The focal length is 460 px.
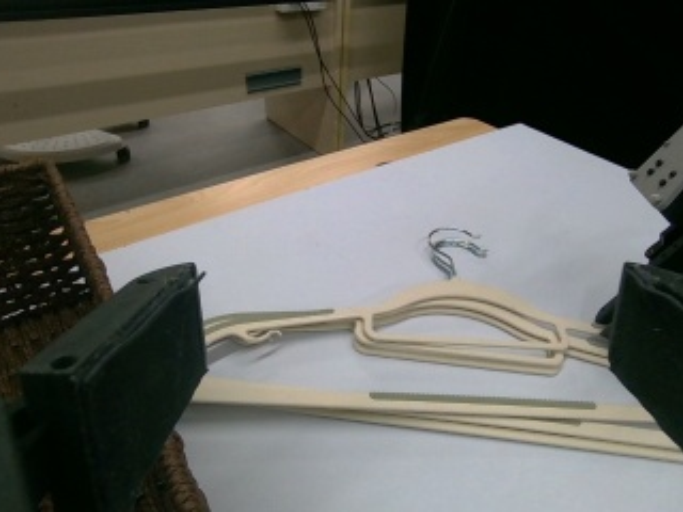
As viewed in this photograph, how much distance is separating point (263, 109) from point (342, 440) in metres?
2.259

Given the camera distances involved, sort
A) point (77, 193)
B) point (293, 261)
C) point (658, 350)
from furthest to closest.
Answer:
1. point (77, 193)
2. point (293, 261)
3. point (658, 350)

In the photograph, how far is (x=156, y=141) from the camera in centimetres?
199.6

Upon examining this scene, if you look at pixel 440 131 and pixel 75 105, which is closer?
pixel 440 131

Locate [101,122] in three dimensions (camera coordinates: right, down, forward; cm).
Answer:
(-68.8, -38.3, 134.9)

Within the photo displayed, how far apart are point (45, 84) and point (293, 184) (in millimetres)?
1031

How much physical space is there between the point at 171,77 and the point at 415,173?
1.107m

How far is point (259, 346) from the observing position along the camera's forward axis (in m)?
0.345

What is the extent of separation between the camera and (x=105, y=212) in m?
1.556

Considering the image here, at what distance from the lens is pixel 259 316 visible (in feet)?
1.178

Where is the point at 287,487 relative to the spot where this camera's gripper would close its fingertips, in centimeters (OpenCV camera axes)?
(-4.5, 12.4, 15.0)

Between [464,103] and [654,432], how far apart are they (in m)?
1.310

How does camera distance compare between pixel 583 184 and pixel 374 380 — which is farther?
pixel 583 184

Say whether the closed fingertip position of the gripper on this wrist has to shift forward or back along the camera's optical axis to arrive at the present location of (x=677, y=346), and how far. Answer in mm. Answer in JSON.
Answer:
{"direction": "back", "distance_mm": 38}

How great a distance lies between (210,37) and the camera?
4.592 feet

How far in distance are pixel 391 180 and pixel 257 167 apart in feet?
4.508

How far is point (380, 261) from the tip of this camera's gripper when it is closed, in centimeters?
31.8

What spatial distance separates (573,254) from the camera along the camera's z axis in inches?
17.63

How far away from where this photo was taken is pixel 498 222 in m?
0.490

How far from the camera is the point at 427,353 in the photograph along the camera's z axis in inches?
13.55

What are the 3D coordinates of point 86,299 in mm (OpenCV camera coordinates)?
(-198, 34, 366)

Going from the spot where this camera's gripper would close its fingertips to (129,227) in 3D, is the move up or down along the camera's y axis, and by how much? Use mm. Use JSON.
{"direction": "up", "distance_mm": 37}

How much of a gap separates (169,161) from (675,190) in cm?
185.3

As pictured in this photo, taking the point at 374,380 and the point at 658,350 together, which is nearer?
the point at 658,350

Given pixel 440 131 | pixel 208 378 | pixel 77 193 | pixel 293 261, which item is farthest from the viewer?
pixel 77 193

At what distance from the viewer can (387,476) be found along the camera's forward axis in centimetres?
26.9

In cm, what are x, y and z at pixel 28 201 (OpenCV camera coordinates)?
(-20.8, -3.6, 31.5)
